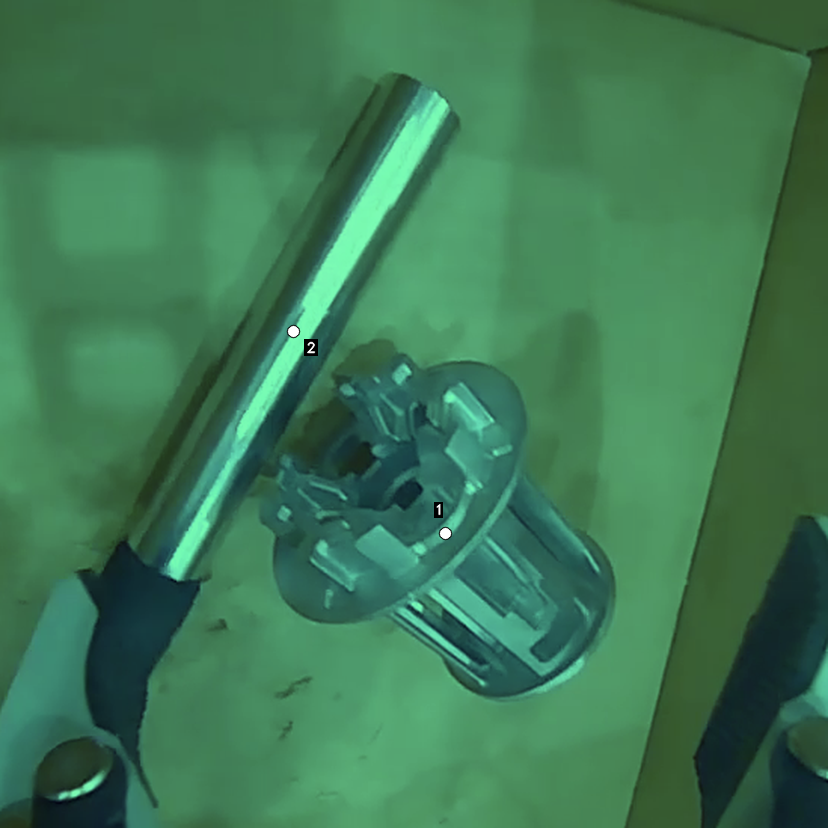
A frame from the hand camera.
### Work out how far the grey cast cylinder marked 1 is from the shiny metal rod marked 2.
Close to 0.049 meters.

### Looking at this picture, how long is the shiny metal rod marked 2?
It measures roughly 0.106 meters.

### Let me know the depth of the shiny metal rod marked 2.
Around 0.138 meters.

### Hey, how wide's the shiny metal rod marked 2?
About 0.018 meters across.

